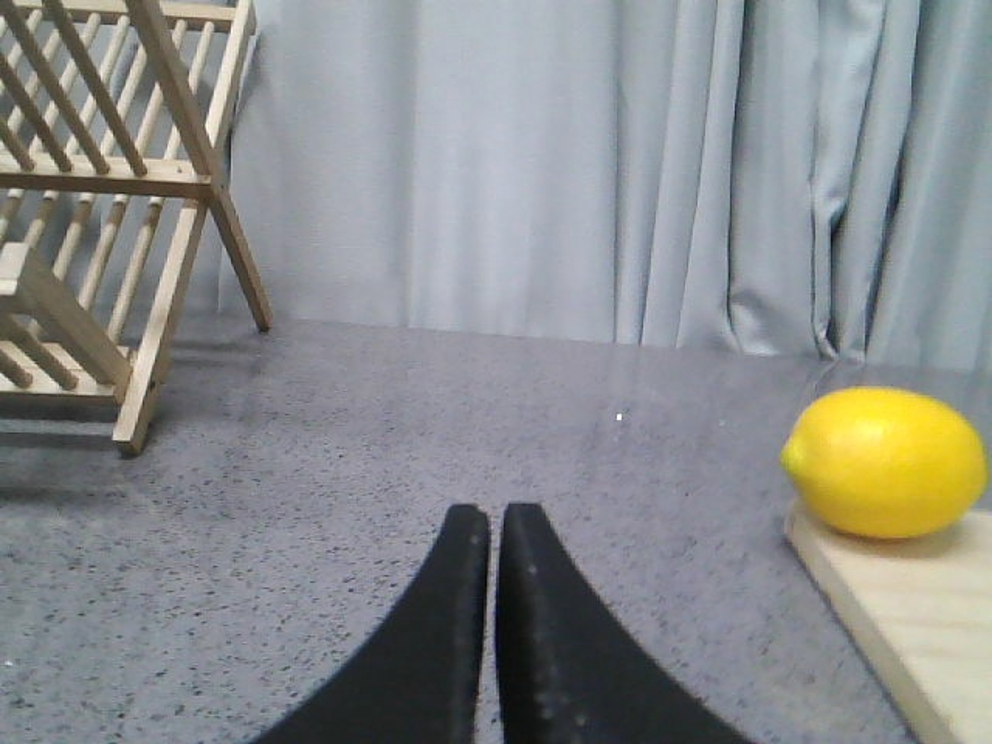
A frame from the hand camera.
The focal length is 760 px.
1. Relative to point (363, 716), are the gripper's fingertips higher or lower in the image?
higher
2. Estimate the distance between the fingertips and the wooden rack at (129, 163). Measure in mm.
446
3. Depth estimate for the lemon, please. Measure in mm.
321
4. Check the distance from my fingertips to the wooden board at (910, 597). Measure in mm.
261
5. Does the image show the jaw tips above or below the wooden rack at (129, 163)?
below
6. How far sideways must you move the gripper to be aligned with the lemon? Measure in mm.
right 164
